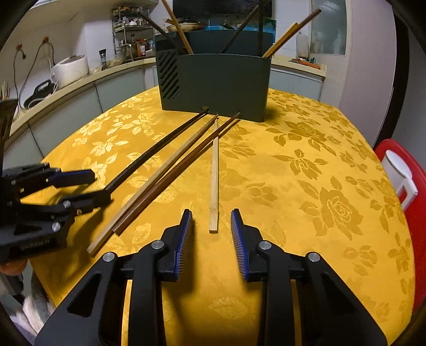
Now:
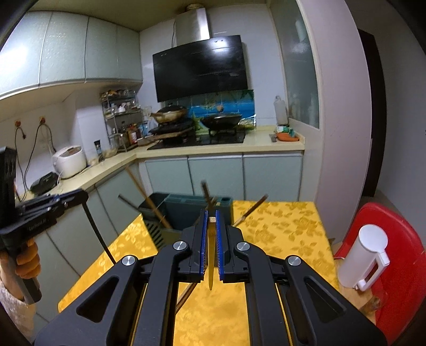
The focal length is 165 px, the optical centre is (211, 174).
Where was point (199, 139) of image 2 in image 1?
hidden
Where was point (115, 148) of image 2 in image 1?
[121, 58]
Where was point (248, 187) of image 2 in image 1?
hidden
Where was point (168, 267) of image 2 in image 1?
on the gripper
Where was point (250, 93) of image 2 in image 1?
[272, 23]
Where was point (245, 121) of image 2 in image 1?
hidden
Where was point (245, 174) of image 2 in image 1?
hidden
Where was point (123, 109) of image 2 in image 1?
[134, 23]
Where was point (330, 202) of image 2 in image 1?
hidden
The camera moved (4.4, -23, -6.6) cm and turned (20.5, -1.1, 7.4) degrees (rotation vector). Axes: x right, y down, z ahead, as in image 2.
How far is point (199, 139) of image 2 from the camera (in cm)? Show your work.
Same point in image 1: hidden, so can't triangulate
Estimated depth ≈ 124.2 cm
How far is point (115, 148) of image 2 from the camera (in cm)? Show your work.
Same point in image 1: (121, 58)
Lens distortion: too large to triangulate
Estimated depth ≈ 128.7 cm
